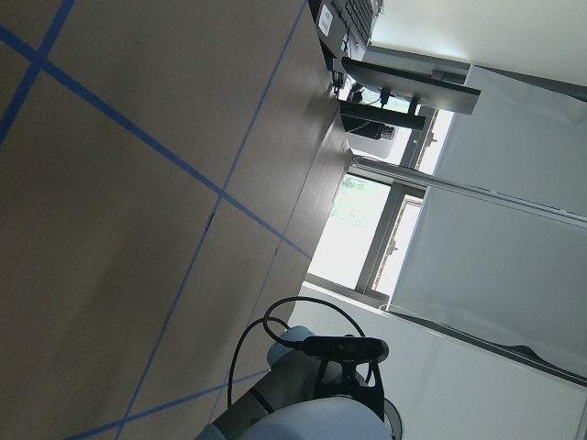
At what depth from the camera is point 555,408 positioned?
2190 mm

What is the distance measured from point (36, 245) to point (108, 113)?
5.93 inches

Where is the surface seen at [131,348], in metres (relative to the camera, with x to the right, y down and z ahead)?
(-0.236, 0.185, 0.619)

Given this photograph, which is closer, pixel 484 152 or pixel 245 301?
pixel 245 301

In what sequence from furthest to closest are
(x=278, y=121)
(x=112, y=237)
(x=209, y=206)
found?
(x=278, y=121)
(x=209, y=206)
(x=112, y=237)

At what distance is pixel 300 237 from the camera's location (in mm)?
1243

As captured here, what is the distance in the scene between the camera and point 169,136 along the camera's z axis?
54.5 centimetres

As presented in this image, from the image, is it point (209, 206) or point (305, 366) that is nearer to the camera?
point (305, 366)

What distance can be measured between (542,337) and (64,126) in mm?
2623

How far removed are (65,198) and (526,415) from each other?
2.515 metres

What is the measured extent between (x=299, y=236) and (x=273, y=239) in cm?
19.7

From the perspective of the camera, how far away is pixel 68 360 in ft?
1.659

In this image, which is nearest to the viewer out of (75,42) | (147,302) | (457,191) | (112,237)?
(75,42)

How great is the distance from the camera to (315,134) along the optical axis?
107.9 centimetres

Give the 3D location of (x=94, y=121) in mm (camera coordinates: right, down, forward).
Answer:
(-201, -101, 428)

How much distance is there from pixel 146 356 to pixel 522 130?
2703mm

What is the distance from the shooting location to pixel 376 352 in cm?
42.8

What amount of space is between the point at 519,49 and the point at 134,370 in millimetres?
2654

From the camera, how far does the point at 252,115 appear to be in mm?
737

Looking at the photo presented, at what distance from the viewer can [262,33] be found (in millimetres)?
679

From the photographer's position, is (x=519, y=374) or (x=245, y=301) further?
(x=519, y=374)

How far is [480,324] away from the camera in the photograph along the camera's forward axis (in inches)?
95.87

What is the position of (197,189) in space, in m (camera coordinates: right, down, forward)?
(-0.146, -0.049, 0.647)
